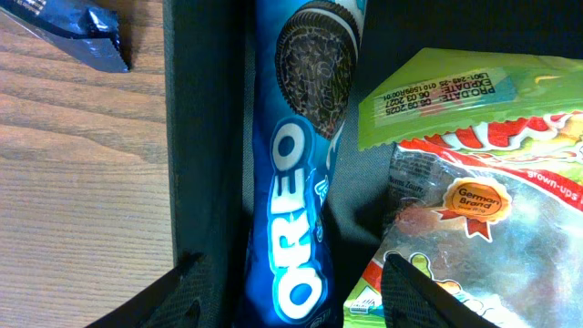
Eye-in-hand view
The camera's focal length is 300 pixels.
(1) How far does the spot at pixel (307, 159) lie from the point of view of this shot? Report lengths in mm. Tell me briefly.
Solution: 107mm from the camera.
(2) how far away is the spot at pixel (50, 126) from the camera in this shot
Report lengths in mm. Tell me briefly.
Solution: Depth: 160mm.
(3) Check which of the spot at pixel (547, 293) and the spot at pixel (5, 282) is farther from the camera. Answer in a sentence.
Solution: The spot at pixel (5, 282) is further away.
